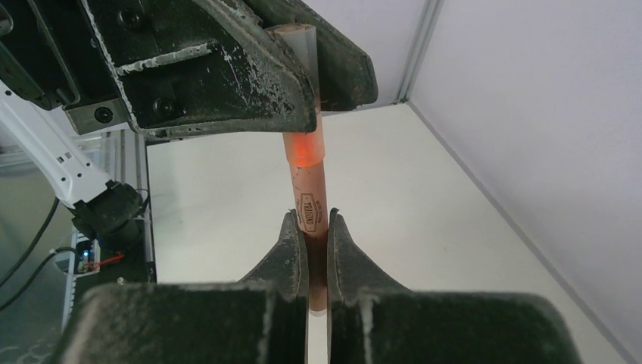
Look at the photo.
The distance from the camera to the surface at 231,256 minus the distance to the surface at 136,43 comes out to 48.1 cm.
Measured point to point, the surface at 272,77 and the surface at 136,43 are 5.4 cm apart.
The estimated distance from the surface at 372,125 to the surface at 193,233 is 53.0 cm.
For the surface at 425,91 versus the surface at 193,233, the deeper object is the surface at 425,91.
The estimated depth of the surface at 372,125 from the camera is 88.8 cm.
